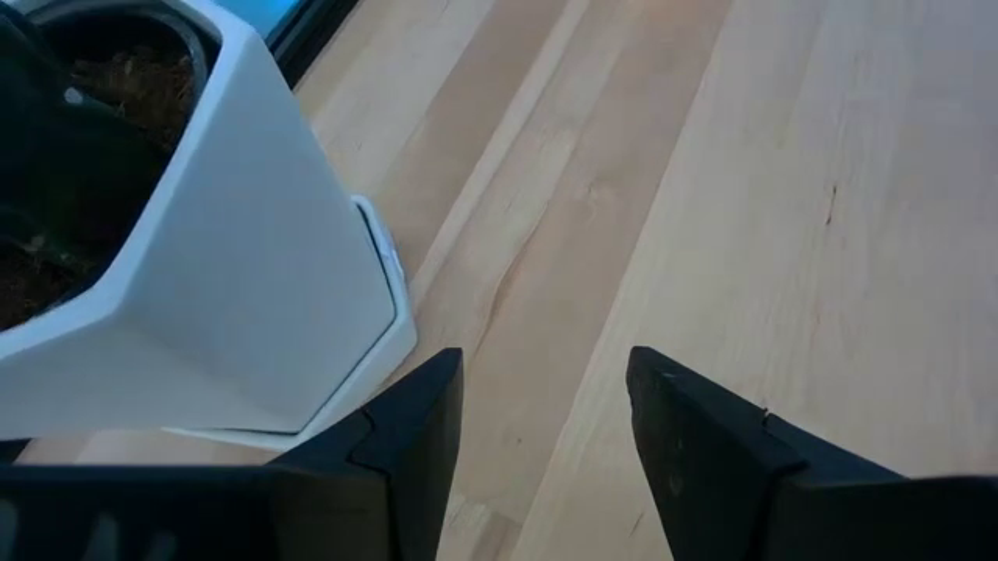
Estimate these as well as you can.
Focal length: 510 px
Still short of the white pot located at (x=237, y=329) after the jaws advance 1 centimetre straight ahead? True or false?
True

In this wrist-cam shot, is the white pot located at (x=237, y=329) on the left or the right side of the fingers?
Left

